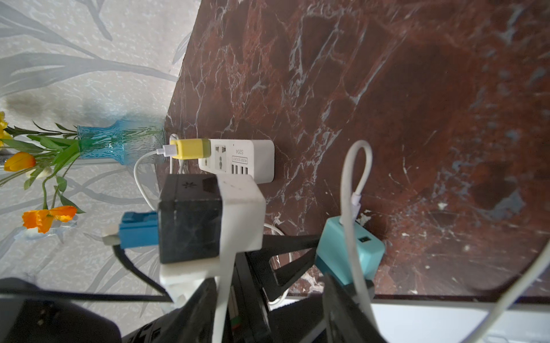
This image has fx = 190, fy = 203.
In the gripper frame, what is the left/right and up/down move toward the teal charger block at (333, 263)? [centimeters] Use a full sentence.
To line the gripper up with the teal charger block at (333, 263) in its own frame, it should move 4.9cm right and 3.8cm down.

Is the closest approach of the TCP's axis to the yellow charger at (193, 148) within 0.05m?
No

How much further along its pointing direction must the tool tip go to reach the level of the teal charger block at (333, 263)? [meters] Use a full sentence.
The forward offset of the teal charger block at (333, 263) from the gripper's fingertips along the gripper's axis is 0.042m.

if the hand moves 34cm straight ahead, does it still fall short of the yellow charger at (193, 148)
No

